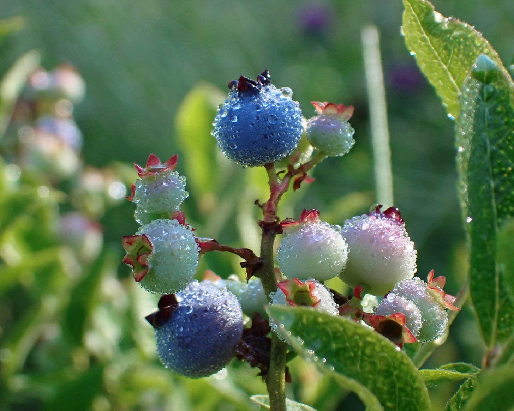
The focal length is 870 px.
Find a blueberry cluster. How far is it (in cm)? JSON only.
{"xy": [298, 253], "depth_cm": 8.6}
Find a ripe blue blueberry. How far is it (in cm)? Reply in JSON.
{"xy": [198, 330], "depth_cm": 8.9}
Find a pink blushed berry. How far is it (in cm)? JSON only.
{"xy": [378, 252], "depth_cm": 8.8}
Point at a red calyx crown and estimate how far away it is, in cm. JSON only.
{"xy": [334, 110], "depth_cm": 9.3}
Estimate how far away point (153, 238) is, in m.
0.082
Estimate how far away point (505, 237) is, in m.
0.068
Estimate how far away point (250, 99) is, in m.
0.088
